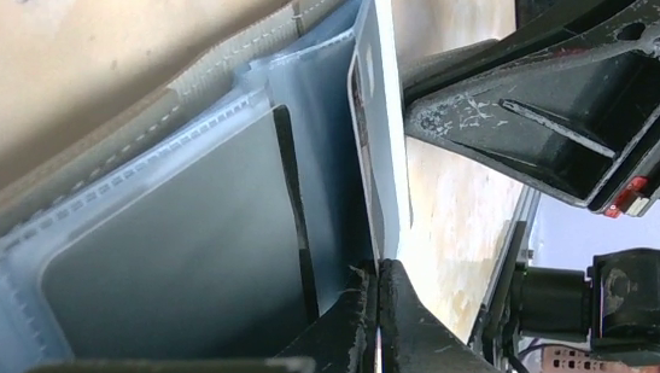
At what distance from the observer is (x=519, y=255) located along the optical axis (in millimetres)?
468

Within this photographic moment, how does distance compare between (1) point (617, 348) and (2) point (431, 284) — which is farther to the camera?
(1) point (617, 348)

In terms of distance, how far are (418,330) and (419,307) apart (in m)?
0.013

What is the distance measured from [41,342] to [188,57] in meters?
0.057

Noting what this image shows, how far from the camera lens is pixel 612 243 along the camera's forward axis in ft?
2.298

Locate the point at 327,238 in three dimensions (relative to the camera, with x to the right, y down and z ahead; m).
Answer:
(0.000, 0.013, 0.128)

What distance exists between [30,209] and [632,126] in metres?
0.182

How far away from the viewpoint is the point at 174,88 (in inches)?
3.64

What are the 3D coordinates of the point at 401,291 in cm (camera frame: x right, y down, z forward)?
(1.6, 2.3, 11.2)

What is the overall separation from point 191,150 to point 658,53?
0.156 metres

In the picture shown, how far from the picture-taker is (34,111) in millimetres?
76

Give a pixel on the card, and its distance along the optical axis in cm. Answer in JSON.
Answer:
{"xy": [384, 116], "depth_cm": 15.1}

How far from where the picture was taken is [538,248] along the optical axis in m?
0.698

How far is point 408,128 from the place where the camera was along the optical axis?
178 millimetres

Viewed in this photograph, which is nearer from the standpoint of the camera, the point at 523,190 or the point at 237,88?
the point at 237,88

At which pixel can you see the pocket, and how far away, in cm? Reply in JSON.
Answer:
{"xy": [171, 238], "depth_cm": 8.4}

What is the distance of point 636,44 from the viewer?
15.8 centimetres

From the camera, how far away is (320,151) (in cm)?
12.4

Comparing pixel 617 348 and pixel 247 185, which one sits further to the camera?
pixel 617 348
